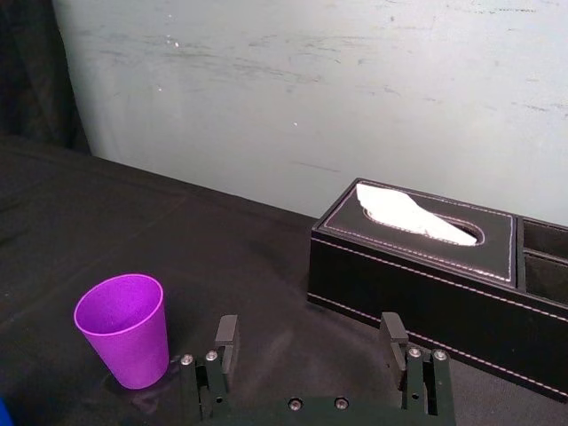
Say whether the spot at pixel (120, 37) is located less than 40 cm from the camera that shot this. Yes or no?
no
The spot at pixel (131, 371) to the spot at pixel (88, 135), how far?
1.120 m
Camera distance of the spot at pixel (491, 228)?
0.331 m
